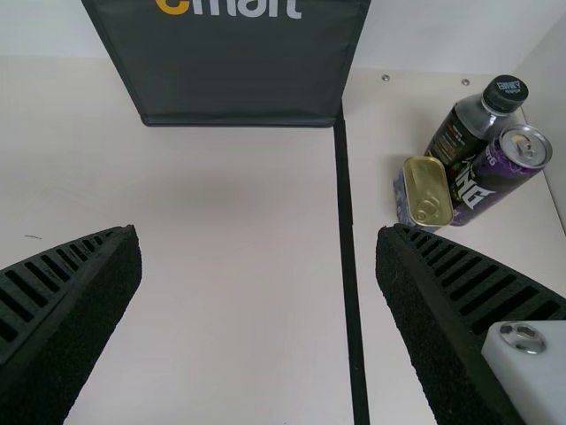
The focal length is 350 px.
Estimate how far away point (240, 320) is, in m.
0.411
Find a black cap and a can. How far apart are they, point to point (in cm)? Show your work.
Black cap: pixel (506, 93), depth ≈ 36.5 cm
Can: pixel (519, 154), depth ≈ 34.9 cm
Offset in the image plane ≈ 6.7 cm
Depth offset = 36.5 − 34.9 = 1.6 cm
Straight-line distance = √(offset in the image plane² + depth offset²) = √(6.7² + 1.6²) = 6.9 cm
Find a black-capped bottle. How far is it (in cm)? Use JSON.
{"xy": [478, 119], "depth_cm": 39.2}
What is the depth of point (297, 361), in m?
0.395
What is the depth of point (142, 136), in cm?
51.5
